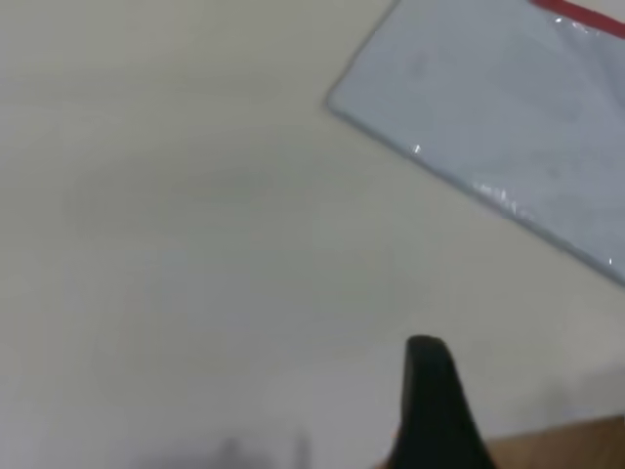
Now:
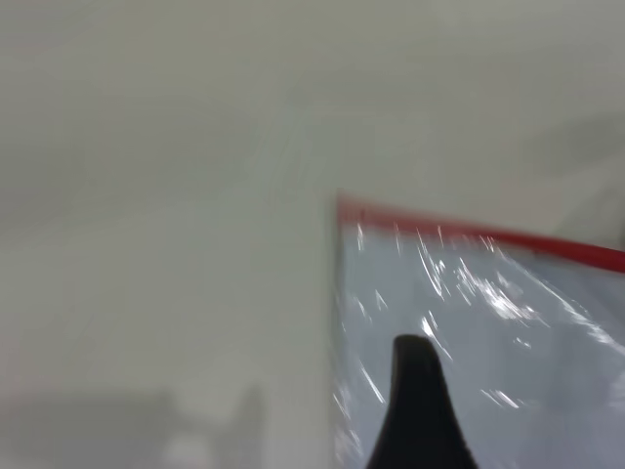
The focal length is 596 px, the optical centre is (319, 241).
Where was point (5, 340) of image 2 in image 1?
[190, 92]
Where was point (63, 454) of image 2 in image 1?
[211, 163]
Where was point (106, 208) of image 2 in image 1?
[264, 32]
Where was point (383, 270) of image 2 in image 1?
[446, 109]
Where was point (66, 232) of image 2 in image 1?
[237, 41]
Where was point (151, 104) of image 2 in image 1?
out of view
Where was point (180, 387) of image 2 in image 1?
[288, 146]
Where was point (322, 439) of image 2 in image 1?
[377, 203]
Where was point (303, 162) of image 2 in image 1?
[401, 28]
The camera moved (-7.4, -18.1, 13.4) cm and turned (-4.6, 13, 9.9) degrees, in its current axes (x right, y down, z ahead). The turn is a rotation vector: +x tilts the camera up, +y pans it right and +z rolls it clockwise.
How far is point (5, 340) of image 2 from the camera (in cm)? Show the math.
In image 1: (190, 92)
Lens distortion: small
With the camera's turn undone = (190, 92) rotated by (4.6, -13, -9.9) degrees = (2, 65)
Parallax in y = 65 - 340 = -275 px
Pixels from centre = 65 - 241 = -176 px
Depth = (focal length * move down - pixels from centre * move ahead) / parallax = (596 * (-18.1) - (-176) * 13.4) / (-275) = (-10787.6 - (-2358.4)) / (-275) = -8429.2 / (-275) = 30.7 cm
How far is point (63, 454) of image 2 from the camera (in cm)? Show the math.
In image 1: (211, 163)
Lens distortion: small
With the camera's turn undone = (211, 163) rotated by (4.6, -13, -9.9) degrees = (43, 140)
Parallax in y = 140 - 454 = -314 px
Pixels from centre = 140 - 241 = -101 px
Depth = (focal length * move down - pixels from centre * move ahead) / parallax = (596 * (-18.1) - (-101) * 13.4) / (-314) = (-10787.6 - (-1353.4)) / (-314) = -9434.2 / (-314) = 30.0 cm
